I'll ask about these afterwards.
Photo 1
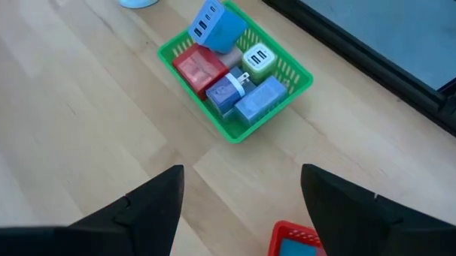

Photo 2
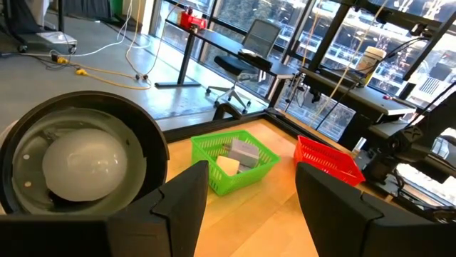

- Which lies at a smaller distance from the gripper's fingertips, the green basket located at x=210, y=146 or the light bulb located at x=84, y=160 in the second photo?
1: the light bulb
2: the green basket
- 1
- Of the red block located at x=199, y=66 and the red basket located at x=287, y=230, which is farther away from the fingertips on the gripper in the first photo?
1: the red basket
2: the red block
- 2
